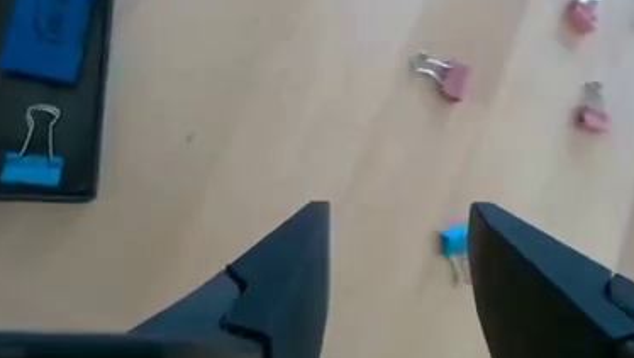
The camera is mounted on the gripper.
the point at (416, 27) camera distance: 22.8cm
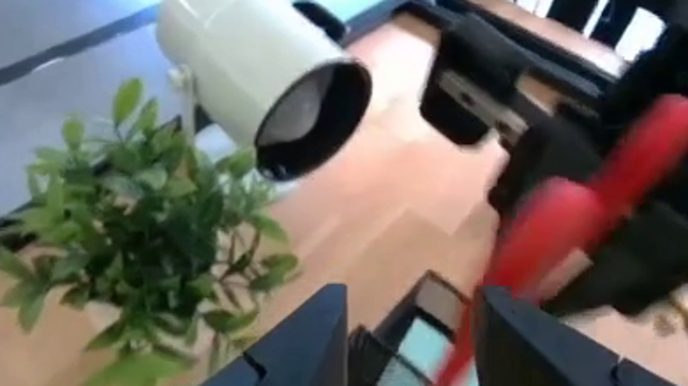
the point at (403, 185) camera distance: 56.1cm
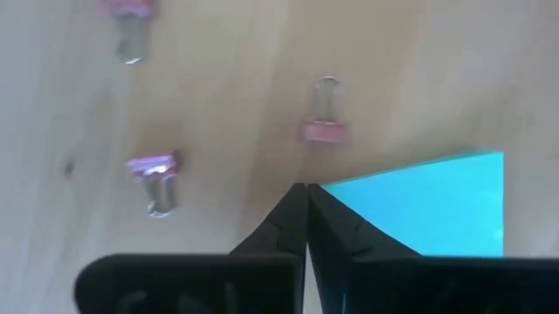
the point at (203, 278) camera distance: 3.3cm
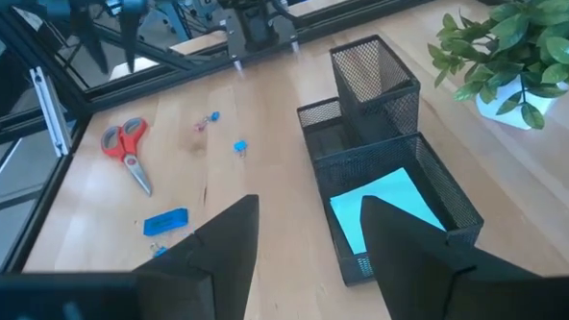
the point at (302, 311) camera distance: 25.0cm
